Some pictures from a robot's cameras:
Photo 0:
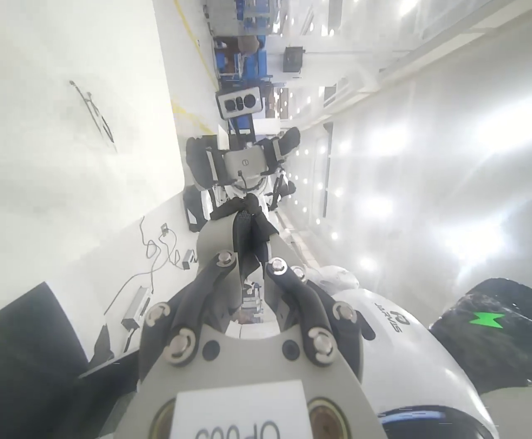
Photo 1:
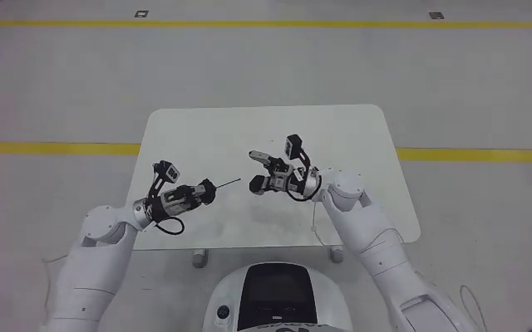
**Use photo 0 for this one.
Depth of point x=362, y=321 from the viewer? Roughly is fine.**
approx. 15in

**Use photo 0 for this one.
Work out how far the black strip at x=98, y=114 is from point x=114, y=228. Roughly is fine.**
approx. 8in

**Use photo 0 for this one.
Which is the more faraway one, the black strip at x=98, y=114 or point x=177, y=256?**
point x=177, y=256

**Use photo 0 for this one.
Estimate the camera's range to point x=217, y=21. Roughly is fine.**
approx. 161in

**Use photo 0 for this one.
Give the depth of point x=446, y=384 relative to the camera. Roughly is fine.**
approx. 12in

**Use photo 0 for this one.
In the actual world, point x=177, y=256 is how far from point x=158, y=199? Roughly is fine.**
approx. 75in

